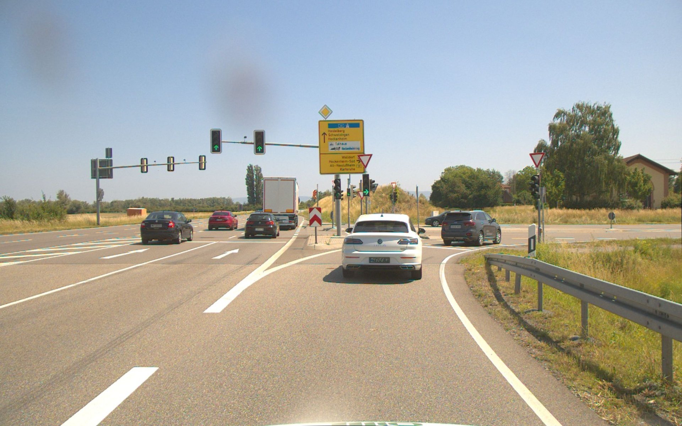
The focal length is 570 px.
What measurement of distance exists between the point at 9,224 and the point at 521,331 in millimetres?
40149

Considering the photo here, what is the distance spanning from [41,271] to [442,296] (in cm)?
1043

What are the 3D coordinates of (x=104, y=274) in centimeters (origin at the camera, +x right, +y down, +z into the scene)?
(-575, 148, 1366)

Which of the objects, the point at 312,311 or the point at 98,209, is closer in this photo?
the point at 312,311

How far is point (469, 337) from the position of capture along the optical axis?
23.5ft

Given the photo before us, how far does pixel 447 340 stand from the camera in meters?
6.91

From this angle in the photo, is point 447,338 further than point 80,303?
No

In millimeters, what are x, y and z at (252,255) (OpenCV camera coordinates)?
(-3339, 1537, 20301)

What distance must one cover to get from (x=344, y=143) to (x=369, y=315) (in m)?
25.3

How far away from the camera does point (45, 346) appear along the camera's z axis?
6554 mm

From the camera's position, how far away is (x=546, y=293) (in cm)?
1095

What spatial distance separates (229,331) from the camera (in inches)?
286

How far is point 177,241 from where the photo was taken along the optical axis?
85.4 ft

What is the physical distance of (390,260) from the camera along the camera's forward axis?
39.0 ft

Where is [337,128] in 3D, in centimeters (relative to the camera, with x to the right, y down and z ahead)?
(-55, -451, 3335)

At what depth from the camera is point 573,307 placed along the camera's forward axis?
9669 mm

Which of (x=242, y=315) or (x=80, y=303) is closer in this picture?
(x=242, y=315)

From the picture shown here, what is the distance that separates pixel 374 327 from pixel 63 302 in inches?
226

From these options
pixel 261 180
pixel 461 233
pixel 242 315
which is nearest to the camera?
pixel 242 315

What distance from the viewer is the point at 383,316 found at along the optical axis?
835 cm

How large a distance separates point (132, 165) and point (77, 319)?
49.9 m

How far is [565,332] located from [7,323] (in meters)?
7.53

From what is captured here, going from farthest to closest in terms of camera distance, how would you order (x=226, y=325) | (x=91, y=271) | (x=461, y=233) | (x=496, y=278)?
(x=461, y=233) > (x=91, y=271) > (x=496, y=278) > (x=226, y=325)
